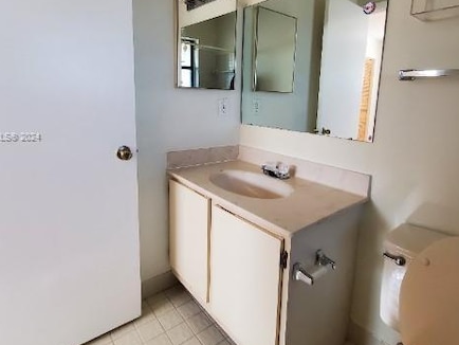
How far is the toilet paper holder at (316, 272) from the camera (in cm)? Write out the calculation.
Edge pixels: (295, 280), (329, 256)
Real span: about 15.6 cm
Span in the image = sqrt((329 - 295)^2 + (280 - 256)^2) = 42 px
Focal length: about 270 px
Depth = focal length * real span / span in the image = 270 * 15.6 / 42 = 100.3 cm
